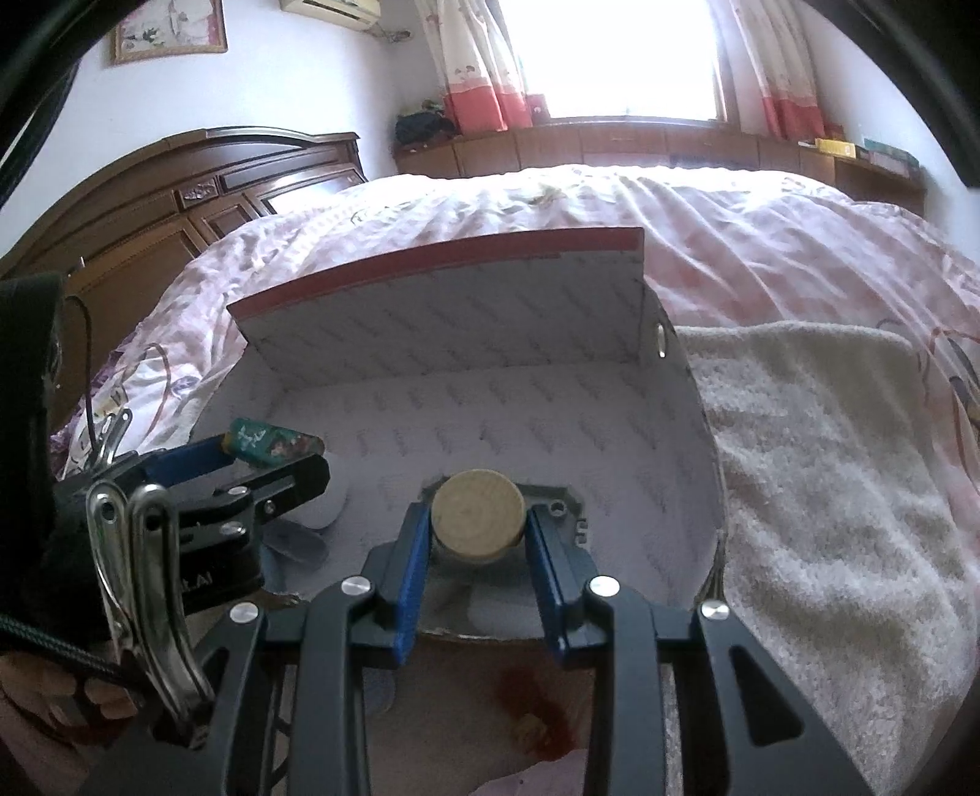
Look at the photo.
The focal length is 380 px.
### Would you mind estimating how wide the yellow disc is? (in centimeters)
Around 3.0 cm

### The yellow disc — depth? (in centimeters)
Around 11.8 cm

